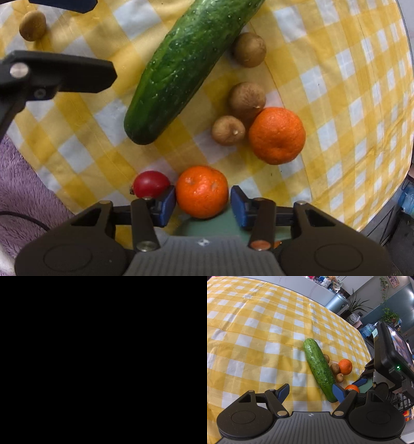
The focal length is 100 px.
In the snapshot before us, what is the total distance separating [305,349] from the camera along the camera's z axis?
21.5 cm

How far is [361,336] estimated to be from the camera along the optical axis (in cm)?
59.6

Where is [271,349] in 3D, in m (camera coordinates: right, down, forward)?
(-0.079, -0.026, 0.180)

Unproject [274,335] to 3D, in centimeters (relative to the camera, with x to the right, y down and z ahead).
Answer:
(-8.0, -6.0, 20.0)

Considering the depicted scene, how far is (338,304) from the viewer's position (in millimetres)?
1281

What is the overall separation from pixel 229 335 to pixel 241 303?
117mm

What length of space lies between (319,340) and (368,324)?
94.10 inches

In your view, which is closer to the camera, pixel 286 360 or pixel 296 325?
pixel 286 360

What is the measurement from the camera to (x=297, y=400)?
0.168 metres

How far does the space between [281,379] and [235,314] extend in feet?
0.635

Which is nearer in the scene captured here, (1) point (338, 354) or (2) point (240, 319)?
(2) point (240, 319)

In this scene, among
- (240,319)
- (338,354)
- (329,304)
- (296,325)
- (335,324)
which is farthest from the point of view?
(329,304)

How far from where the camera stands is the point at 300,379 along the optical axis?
0.620 feet

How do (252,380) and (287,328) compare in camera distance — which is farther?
(287,328)

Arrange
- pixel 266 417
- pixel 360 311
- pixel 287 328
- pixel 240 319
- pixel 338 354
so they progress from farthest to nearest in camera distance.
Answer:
1. pixel 360 311
2. pixel 338 354
3. pixel 287 328
4. pixel 240 319
5. pixel 266 417

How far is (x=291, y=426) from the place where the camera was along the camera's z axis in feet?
0.153

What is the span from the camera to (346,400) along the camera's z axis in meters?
0.076

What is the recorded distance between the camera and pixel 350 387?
22.6 cm

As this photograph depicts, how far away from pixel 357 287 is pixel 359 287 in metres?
0.082

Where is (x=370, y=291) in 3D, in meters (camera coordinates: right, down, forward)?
(1.290, -1.539, 1.353)

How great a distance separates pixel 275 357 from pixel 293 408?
0.332 ft

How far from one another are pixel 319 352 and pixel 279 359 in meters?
0.084

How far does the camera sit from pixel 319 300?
55.96 inches
